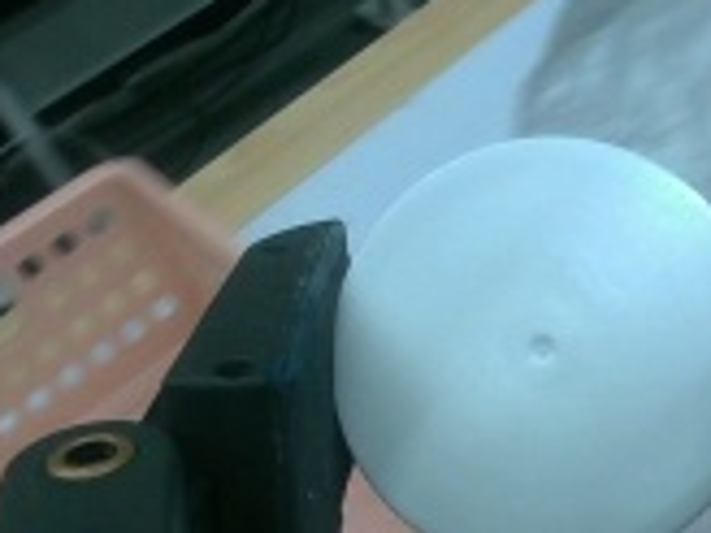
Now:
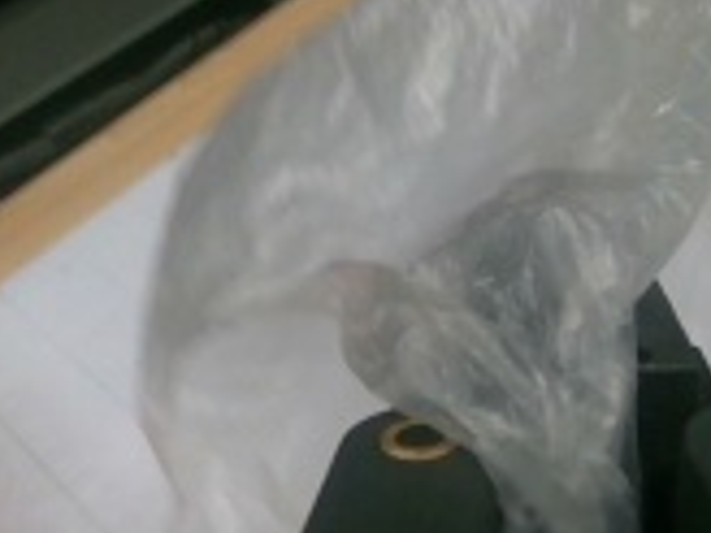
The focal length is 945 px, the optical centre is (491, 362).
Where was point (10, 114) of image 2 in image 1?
[106, 66]
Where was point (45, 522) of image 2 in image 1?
hidden
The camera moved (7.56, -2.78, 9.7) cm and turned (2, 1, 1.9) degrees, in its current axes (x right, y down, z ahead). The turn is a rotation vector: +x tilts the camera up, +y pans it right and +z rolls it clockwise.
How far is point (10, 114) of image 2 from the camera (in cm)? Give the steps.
Same point in image 1: (106, 66)
Lens distortion: small
With the camera's turn undone = (106, 66) rotated by (-2, -1, -1.9) degrees = (82, 113)
Shift in x = 82 - 10 = 72 px
Pixels from centre = 82 - 491 = -409 px
Depth = (focal length · move right - pixels from centre · move ahead) / shift = (945 · 7.56 - (-409) · 9.7) / 72 = (7144.2 - (-3967.3)) / 72 = 11111.5 / 72 = 154.3 cm
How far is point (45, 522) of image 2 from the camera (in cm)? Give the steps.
Same point in image 1: hidden, so can't triangulate
Estimated depth ≈ 27.0 cm
